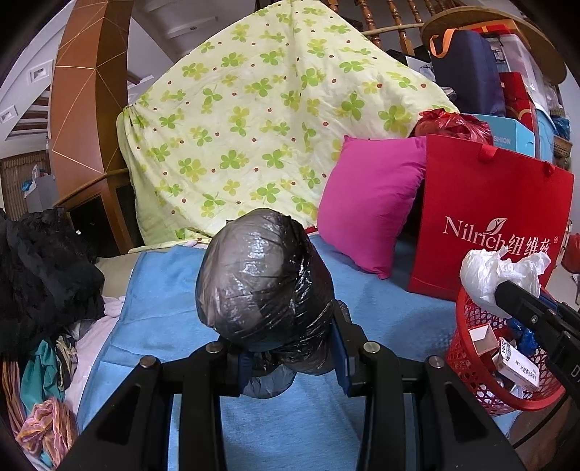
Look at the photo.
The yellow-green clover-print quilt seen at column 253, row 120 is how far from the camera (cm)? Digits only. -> 89.1
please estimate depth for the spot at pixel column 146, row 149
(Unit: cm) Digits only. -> 81.2
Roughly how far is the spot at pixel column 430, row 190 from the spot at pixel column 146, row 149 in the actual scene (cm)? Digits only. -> 110.6
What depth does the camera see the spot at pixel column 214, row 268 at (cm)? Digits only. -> 7.3
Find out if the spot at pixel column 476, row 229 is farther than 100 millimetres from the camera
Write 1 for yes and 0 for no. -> 1
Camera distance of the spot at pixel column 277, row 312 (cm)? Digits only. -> 7.2
